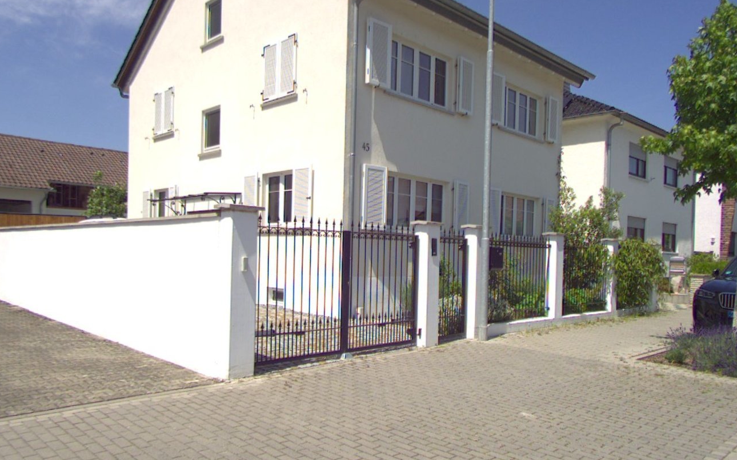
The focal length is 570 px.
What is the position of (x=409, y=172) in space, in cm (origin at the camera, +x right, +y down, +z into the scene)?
(88, -123, 1281)

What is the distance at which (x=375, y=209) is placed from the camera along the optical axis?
11786mm

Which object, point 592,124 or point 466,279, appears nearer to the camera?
point 466,279

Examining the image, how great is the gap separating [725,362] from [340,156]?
23.3ft

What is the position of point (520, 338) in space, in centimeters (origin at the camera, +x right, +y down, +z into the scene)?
(255, 177, 972)

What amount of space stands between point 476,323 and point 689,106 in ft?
15.2

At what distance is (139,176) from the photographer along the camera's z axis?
17862 mm

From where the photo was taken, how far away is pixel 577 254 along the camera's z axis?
50.3ft

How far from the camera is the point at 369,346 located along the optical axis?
25.9 feet

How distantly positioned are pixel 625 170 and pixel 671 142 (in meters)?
13.7

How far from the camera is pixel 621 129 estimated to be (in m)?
22.0

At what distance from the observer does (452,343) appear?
888 cm

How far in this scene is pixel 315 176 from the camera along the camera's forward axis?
1190cm

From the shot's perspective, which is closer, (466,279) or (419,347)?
(419,347)

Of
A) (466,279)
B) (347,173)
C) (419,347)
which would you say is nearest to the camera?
(419,347)

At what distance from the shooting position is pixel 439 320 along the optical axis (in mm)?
8826

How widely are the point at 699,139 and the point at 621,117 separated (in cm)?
1410

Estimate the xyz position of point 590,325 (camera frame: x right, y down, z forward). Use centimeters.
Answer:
(441, 184, 1164)

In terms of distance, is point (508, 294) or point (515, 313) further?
point (508, 294)

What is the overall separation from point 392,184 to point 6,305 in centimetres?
877

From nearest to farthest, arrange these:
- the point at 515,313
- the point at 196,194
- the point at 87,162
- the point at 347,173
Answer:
1. the point at 515,313
2. the point at 347,173
3. the point at 196,194
4. the point at 87,162

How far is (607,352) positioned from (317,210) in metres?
5.98

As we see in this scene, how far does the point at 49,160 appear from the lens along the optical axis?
27170mm
